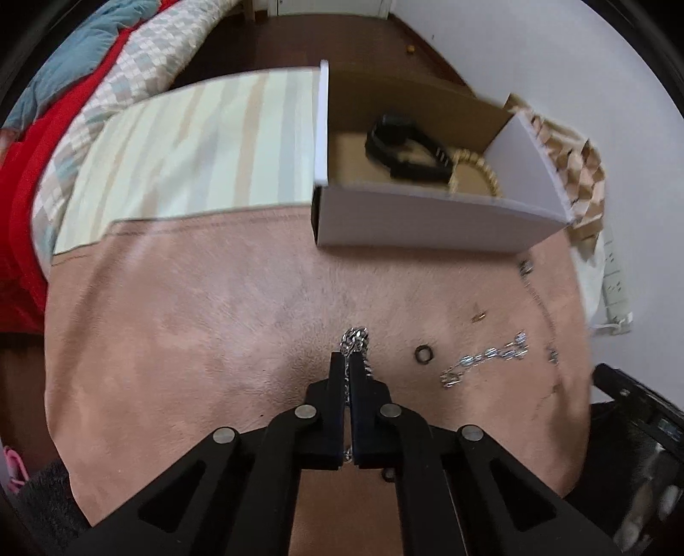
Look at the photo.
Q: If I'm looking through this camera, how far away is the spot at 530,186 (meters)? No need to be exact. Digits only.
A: 0.16
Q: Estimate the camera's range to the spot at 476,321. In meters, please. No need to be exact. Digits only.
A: 0.18
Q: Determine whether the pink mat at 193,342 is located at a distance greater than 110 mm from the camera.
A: Yes.
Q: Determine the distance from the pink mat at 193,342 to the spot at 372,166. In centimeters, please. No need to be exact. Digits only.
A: 19
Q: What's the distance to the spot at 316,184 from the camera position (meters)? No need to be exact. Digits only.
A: 0.11
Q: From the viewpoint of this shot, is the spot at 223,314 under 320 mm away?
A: Yes.
